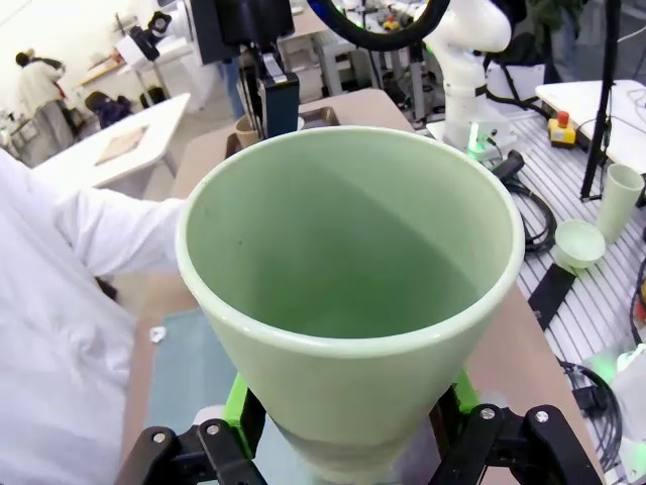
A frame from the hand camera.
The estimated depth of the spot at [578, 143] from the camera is 35 inches.
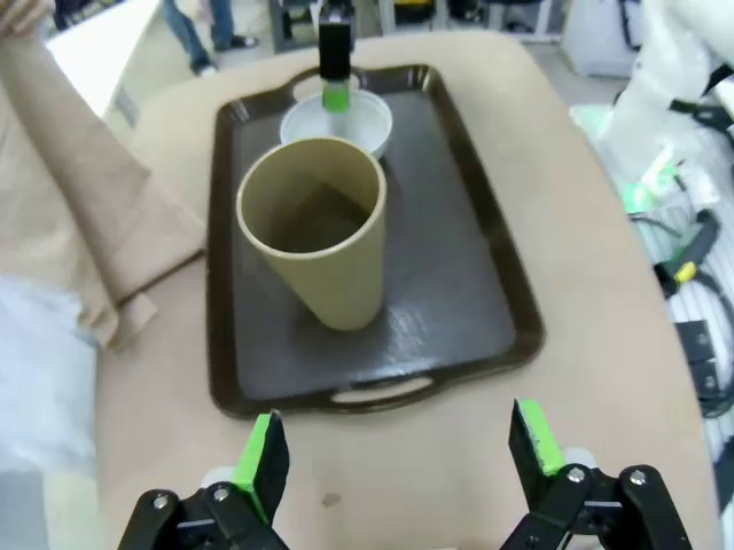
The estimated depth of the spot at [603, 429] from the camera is 12 inches.
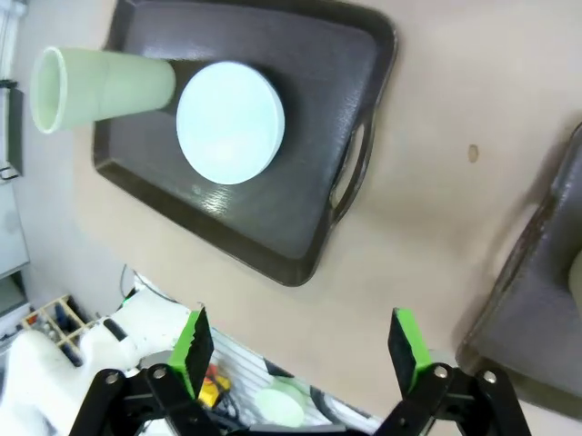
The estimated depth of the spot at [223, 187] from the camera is 16 inches.
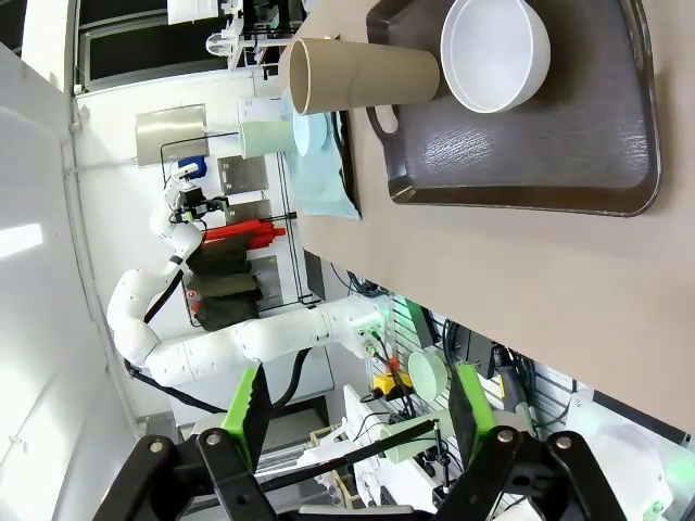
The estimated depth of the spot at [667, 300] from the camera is 9 inches.
